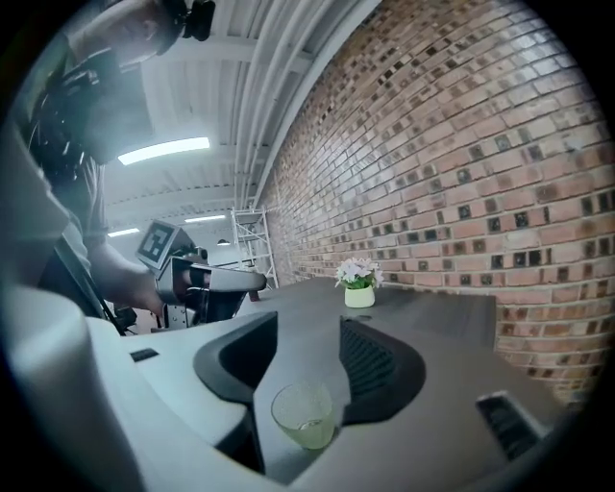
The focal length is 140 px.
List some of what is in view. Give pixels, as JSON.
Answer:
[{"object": "cup", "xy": [304, 416]}]

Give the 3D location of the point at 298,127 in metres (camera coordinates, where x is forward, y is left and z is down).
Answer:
(1.221, 0.090, -1.143)

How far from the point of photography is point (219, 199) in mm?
3394

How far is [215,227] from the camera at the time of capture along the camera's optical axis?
4.303 meters

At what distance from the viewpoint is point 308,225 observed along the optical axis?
133.0 cm

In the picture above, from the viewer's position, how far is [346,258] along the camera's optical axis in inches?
37.20

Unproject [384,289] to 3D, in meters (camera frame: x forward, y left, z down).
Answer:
(0.660, -0.389, 0.239)

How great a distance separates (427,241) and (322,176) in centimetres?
82.5

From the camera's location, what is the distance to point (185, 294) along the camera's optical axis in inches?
6.28

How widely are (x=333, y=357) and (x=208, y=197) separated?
4.192 m

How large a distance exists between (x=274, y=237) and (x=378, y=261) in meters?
2.010

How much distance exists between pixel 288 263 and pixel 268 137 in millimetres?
2111

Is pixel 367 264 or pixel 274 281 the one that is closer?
pixel 367 264

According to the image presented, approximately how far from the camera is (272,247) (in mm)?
2700

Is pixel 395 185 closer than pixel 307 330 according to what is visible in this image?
No

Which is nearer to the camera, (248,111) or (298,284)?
(298,284)

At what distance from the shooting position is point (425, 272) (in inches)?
19.89

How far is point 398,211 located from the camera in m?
0.583
